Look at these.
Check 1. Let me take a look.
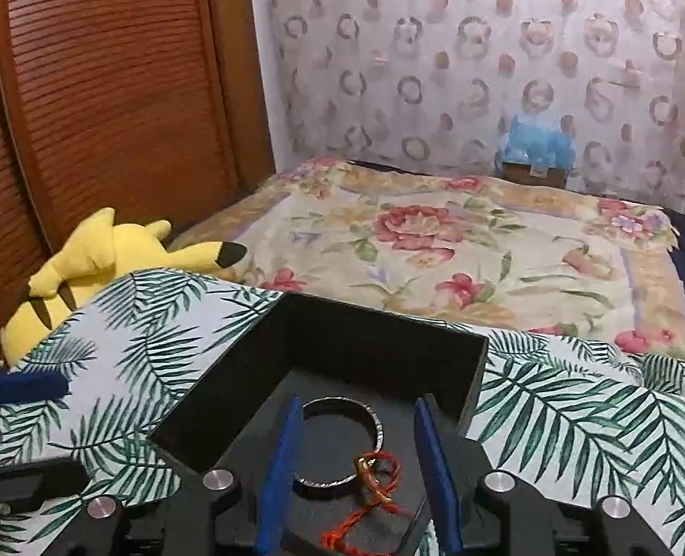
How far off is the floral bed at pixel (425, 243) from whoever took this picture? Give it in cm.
It's 97.9 centimeters away.
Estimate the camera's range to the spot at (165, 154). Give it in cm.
Looks like 106.6 centimeters.
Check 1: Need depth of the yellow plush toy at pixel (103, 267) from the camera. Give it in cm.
61.5 centimeters or so.
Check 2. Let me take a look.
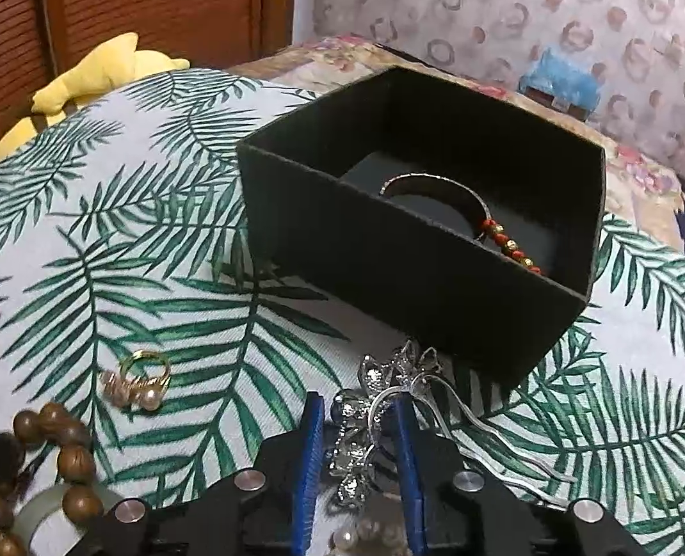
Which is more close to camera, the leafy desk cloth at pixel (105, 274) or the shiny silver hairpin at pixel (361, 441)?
Looks like the shiny silver hairpin.
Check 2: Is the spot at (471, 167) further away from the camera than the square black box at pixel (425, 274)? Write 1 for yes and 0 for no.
1
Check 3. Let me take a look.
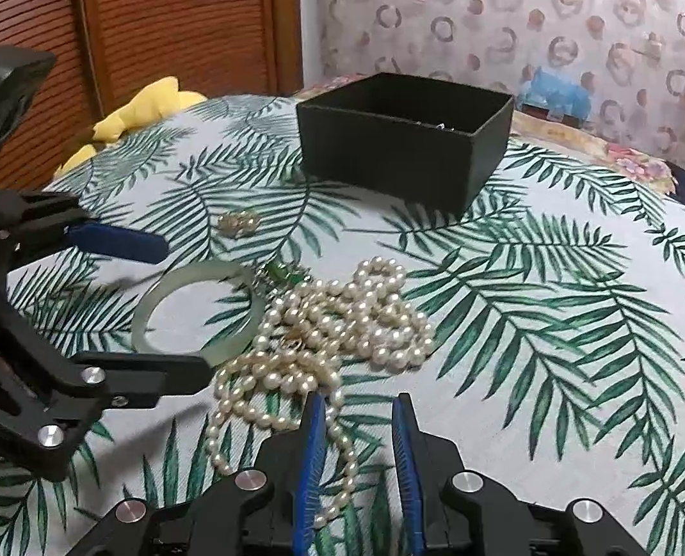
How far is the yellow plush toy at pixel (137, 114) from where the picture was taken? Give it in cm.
That's 66.9 centimeters.
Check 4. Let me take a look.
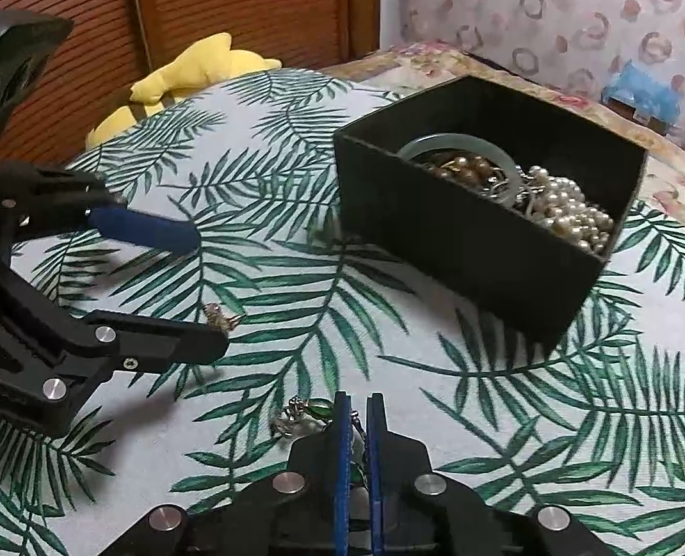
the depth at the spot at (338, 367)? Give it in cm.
Depth: 15.7 centimeters.
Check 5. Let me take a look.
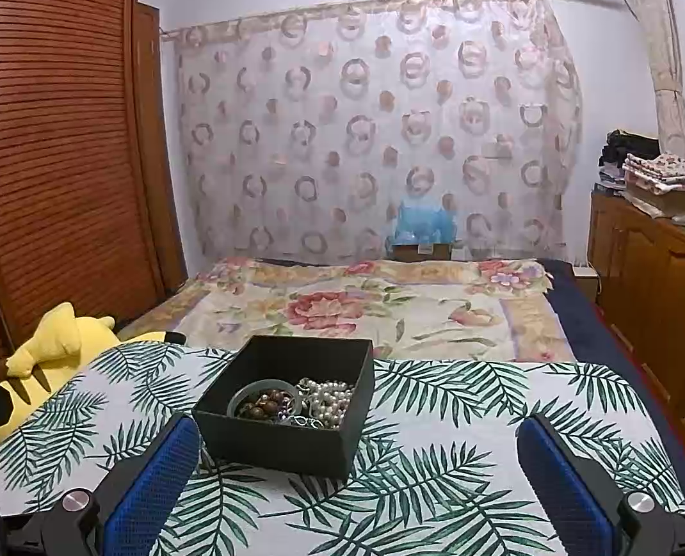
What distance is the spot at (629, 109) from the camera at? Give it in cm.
Roughly 163.4 centimeters from the viewpoint.
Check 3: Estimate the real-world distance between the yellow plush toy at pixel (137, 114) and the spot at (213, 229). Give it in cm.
~61.3 centimeters
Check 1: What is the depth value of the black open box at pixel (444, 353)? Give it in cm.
Depth: 20.3 centimeters.
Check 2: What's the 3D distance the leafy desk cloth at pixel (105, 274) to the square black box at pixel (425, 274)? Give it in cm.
Close to 14.5 centimeters.
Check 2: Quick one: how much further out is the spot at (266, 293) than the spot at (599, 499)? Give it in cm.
By about 5.6 centimeters.
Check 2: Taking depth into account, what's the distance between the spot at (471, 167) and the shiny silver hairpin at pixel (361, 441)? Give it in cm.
Just about 16.6 centimeters.
